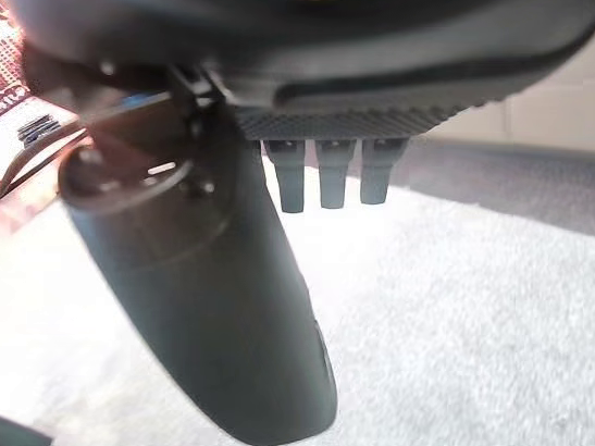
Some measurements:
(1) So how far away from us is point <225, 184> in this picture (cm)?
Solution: roughly 6.3 centimetres
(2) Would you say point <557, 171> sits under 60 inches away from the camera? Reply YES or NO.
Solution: YES
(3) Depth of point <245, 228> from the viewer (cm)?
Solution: roughly 6.7 centimetres
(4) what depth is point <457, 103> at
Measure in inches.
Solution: roughly 2.4 inches
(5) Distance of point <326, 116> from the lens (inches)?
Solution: roughly 2.6 inches
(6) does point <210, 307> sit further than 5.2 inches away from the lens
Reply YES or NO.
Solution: NO
